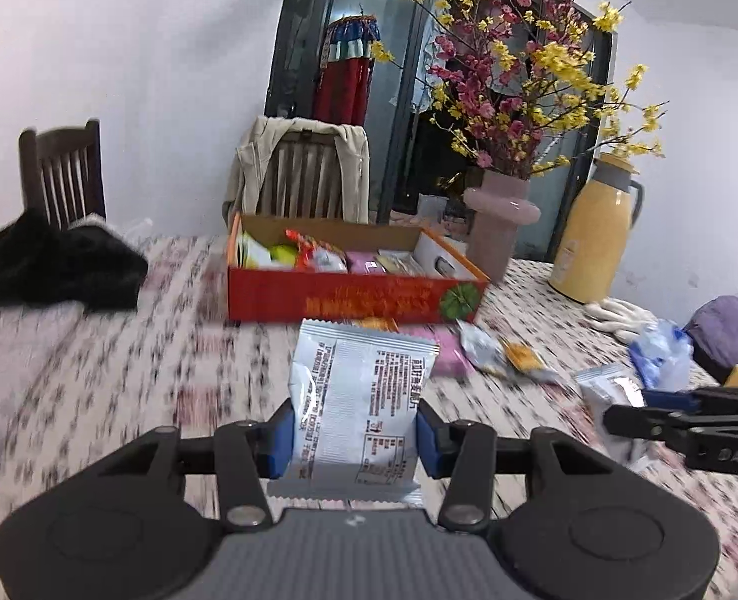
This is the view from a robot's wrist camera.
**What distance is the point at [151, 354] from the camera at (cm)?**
Roughly 32.3 cm

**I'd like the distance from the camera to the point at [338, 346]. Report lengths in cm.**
Roughly 14.4 cm

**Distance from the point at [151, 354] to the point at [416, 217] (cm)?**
Roughly 366.8 cm

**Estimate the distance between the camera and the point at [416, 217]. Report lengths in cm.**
Roughly 380.5 cm

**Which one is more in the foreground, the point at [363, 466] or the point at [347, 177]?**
The point at [363, 466]

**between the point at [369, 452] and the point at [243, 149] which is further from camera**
The point at [243, 149]

